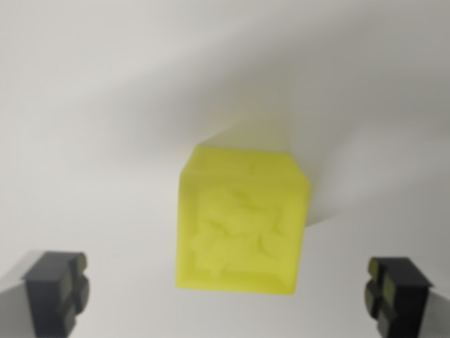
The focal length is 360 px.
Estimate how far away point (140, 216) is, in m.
0.207
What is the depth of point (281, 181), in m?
0.149
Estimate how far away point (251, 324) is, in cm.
22.8
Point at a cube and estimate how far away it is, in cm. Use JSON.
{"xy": [242, 203], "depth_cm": 15.0}
